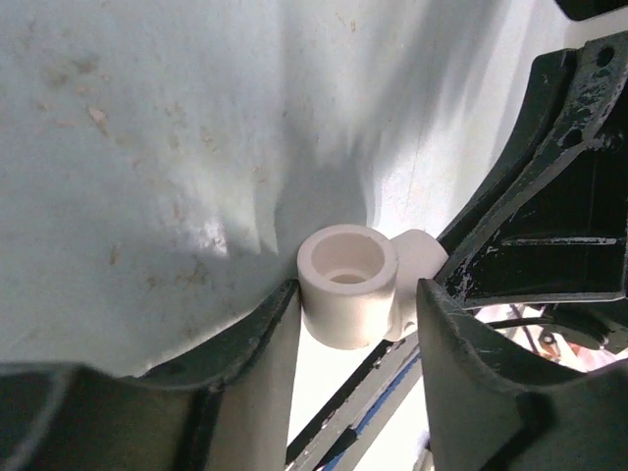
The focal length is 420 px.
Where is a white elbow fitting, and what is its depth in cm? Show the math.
Location: (360, 269)
Opposite edges: (372, 230), (372, 342)
Size in pixels = 342 - 230 = 112 px
Real size ≈ 4.0 cm
Distance = focal length * real size / size in pixels = 420 * 4.0 / 112 = 15.0 cm
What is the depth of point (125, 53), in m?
0.073
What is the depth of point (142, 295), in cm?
9.9
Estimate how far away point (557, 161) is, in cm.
15.5
